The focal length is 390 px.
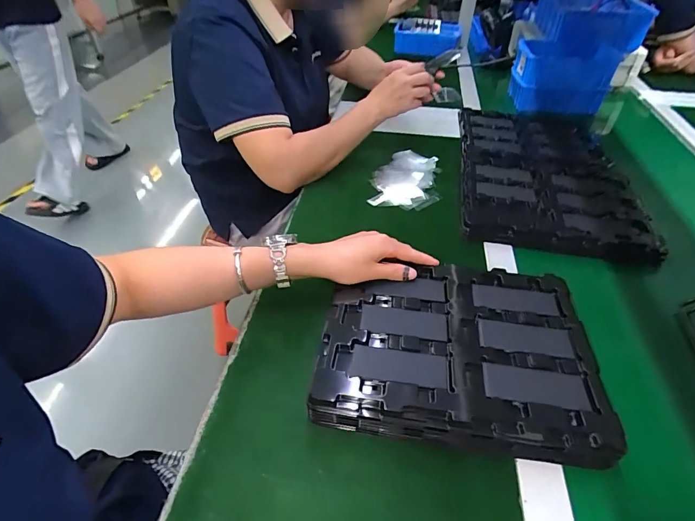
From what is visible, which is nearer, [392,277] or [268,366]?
[268,366]

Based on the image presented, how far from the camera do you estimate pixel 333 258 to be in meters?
0.456

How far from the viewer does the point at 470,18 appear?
130.0 cm

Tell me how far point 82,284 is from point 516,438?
391mm

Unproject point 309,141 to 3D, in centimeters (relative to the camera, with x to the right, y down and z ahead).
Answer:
(-6.5, -20.2, 66.6)

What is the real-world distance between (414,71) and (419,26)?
746 mm

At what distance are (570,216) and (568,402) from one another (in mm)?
347

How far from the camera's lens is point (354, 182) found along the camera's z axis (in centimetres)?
71.2

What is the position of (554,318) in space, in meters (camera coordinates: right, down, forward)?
(0.231, 0.065, 0.442)

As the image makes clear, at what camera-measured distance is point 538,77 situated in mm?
924

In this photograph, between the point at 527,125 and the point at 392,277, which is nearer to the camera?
the point at 392,277

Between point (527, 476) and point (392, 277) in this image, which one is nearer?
point (527, 476)

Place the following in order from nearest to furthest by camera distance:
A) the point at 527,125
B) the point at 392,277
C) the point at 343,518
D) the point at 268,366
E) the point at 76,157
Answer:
the point at 343,518 < the point at 268,366 < the point at 392,277 < the point at 527,125 < the point at 76,157

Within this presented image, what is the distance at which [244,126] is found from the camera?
2.061 ft

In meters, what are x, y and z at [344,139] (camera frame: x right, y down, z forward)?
(-0.006, -0.210, 0.679)

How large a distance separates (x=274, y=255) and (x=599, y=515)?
40.4cm

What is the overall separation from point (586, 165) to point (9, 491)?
859 millimetres

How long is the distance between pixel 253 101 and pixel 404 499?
0.570 metres

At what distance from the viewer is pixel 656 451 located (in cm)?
42.0

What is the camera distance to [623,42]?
0.900m

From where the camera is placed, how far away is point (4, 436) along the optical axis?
0.722ft

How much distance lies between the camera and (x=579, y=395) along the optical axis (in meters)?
0.367

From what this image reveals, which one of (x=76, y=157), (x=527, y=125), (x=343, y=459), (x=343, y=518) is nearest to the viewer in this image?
(x=343, y=518)
